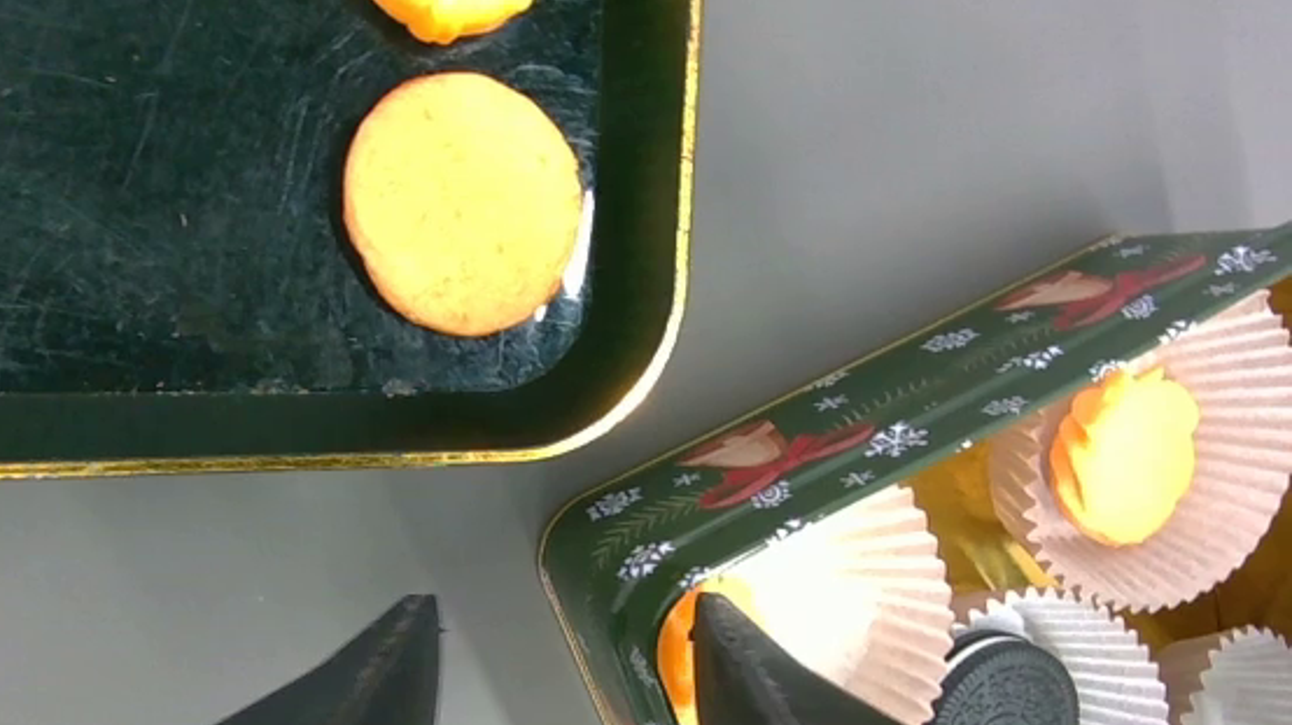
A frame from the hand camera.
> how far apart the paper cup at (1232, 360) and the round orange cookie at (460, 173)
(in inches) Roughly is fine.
7 inches
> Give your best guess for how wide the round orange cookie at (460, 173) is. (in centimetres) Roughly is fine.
4 centimetres
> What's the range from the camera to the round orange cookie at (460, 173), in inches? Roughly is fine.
6 inches
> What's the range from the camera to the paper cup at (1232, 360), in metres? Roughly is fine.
0.21 metres
